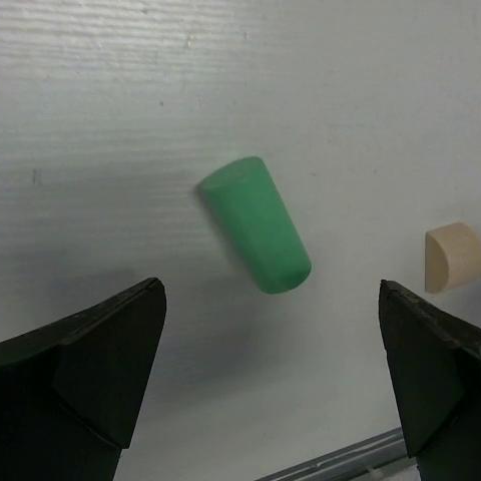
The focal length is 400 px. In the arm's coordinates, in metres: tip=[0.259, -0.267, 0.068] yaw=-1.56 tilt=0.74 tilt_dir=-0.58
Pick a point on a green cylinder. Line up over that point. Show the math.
Green cylinder: pixel (255, 237)
Spot straight below the gripper: (224, 249)
Gap right in the image ≈ 0.006 m
Gap up in the image ≈ 0.012 m
Image right, in the arm's axes = (cos(yaw), sin(yaw)) = (cos(-1.56), sin(-1.56)) = (0.011, -1.000)
Image up, in the arm's axes = (-sin(yaw), cos(yaw)) = (1.000, 0.011)
Move = gap right × image right + gap up × image up = 0.006 × (0.011, -1.000) + 0.012 × (1.000, 0.011) = (0.012, -0.006) m
New position = tip + move = (0.259, -0.267) + (0.012, -0.006) = (0.271, -0.273) m
Distance to move = √(0.012² + (-0.006)²) = 0.013 m
Lined up before moving (within 0.02 m)? 0.013 < 0.02, so yes
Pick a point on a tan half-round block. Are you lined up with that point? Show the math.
Tan half-round block: pixel (455, 257)
Spot straight below the gripper: (224, 249)
Gap right in the image ≈ 0.140 m
Gap up in the image ≈ -0.019 m
Image right, in the arm's axes = (cos(yaw), sin(yaw)) = (cos(-1.56), sin(-1.56)) = (0.011, -1.000)
Image up, in the arm's axes = (-sin(yaw), cos(yaw)) = (1.000, 0.011)
Move = gap right × image right + gap up × image up = 0.140 × (0.011, -1.000) + (-0.019) × (1.000, 0.011) = (-0.017, -0.140) m
New position = tip + move = (0.259, -0.267) + (-0.017, -0.140) = (0.242, -0.407) m
Distance to move = √((-0.017)² + (-0.140)²) = 0.141 m
Lined up (within 0.02 m)? 0.141 ≥ 0.02, so no
